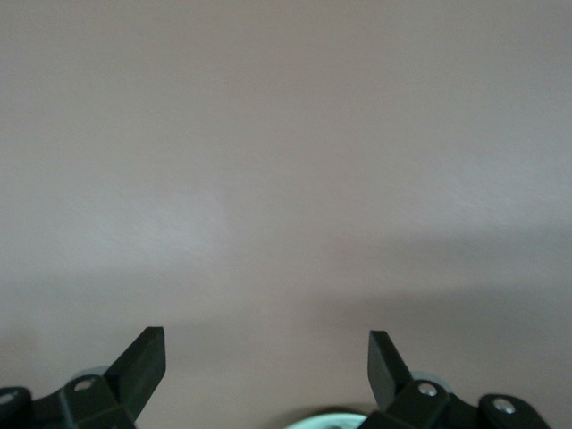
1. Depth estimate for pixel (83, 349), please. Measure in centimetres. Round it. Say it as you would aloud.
Thirty-five centimetres.
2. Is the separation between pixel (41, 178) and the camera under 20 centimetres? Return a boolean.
False
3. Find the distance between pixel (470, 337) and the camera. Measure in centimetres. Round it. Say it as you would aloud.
Thirty-two centimetres.
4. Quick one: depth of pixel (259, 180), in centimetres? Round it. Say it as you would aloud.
Thirty-four centimetres.
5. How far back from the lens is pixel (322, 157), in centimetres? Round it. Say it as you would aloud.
Thirty-four centimetres.
